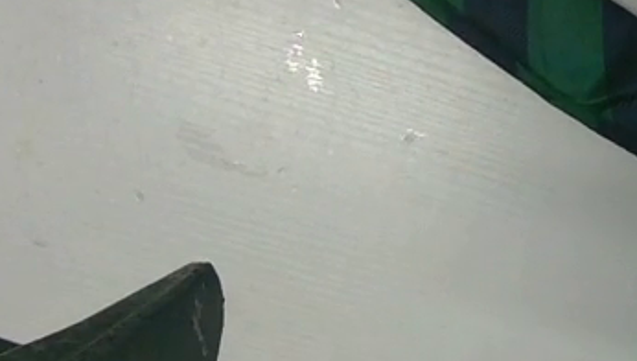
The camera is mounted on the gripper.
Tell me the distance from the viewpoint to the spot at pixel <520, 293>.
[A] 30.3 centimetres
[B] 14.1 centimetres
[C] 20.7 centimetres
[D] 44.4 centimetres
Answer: [A]
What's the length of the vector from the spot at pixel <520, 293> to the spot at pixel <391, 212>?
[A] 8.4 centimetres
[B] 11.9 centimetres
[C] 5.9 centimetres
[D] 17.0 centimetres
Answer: [C]
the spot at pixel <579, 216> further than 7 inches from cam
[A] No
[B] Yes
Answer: [B]
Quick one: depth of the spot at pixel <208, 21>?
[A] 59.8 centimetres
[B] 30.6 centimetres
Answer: [B]
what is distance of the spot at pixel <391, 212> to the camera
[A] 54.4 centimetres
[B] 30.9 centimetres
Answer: [B]
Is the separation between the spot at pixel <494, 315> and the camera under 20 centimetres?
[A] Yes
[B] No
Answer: [B]
